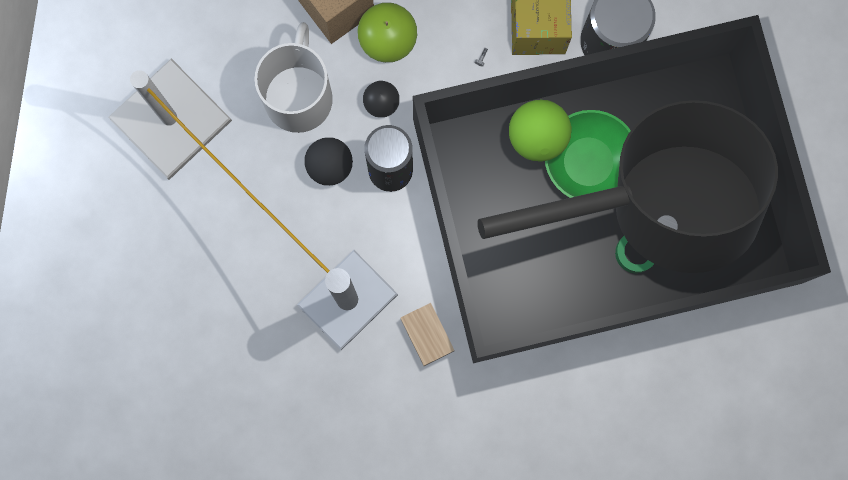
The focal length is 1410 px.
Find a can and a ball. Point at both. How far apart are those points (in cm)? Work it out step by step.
Can: pixel (389, 158), depth ≈ 155.1 cm
Ball: pixel (328, 161), depth ≈ 162.9 cm
Offset across the image ≈ 7.2 cm
Depth offset = 162.9 − 155.1 = 7.8 cm
Total distance = √(offset across the image² + depth offset²) = √(7.2² + 7.8²) = 10.6 cm
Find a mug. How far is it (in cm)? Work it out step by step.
Position in the image: (294, 85)
Edge pixels: (277, 46), (312, 128)
Size in pixels = √((312 − 277)² + (128 − 46)²) = 89 px
Actual size ≈ 10.6 cm
Depth = focal length × actual size ÷ size in pixels = 1410 × 10.6 ÷ 89 = 167.9 cm
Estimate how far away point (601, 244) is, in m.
1.671
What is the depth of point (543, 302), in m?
1.661
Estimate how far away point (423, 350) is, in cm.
163.4
